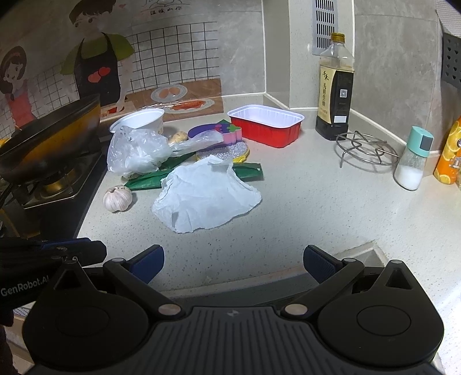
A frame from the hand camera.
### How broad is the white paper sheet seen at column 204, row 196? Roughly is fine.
I'd say 14 cm.

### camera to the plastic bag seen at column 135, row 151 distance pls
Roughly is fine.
It's roughly 35 cm from the lens.

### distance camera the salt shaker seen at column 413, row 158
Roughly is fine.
Around 28 cm.

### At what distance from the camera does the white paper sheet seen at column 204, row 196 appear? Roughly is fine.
That's 33 cm.

